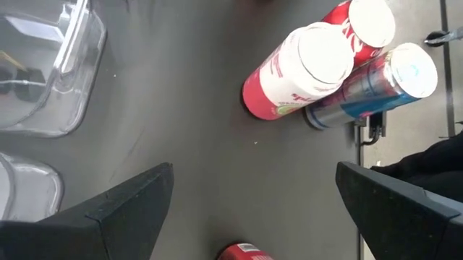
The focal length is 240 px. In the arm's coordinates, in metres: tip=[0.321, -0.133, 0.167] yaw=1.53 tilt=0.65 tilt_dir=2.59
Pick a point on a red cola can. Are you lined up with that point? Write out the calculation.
Red cola can: at (364, 16)
Spot straight below the gripper: (191, 179)
Offset right in the image ~ 0.126 m
Offset up in the image ~ 0.141 m
Image right, in the arm's axes = (cos(yaw), sin(yaw)) = (cos(1.53), sin(1.53)) = (0.041, 0.999)
Image up, in the arm's axes = (-sin(yaw), cos(yaw)) = (-0.999, 0.041)
Move = offset right * image right + offset up * image up = 0.126 * (0.041, 0.999) + 0.141 * (-0.999, 0.041) = (-0.136, 0.132) m
Goal = tip + move = (0.321, -0.133) + (-0.136, 0.132) = (0.185, -0.001) m
Distance to move = sqrt((-0.136)**2 + 0.132**2) = 0.190 m
Lined up (within 0.02 m)? 0.190 >= 0.02, so no
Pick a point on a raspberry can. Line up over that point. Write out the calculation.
Raspberry can: at (302, 72)
Spot straight below the gripper: (191, 179)
Offset right in the image ~ 0.069 m
Offset up in the image ~ 0.085 m
Image right, in the arm's axes = (cos(yaw), sin(yaw)) = (cos(1.53), sin(1.53)) = (0.041, 0.999)
Image up, in the arm's axes = (-sin(yaw), cos(yaw)) = (-0.999, 0.041)
Move = offset right * image right + offset up * image up = 0.069 * (0.041, 0.999) + 0.085 * (-0.999, 0.041) = (-0.082, 0.072) m
Goal = tip + move = (0.321, -0.133) + (-0.082, 0.072) = (0.239, -0.061) m
Distance to move = sqrt((-0.082)**2 + 0.072**2) = 0.109 m
Lined up before moving (within 0.02 m)? 0.109 >= 0.02, so no
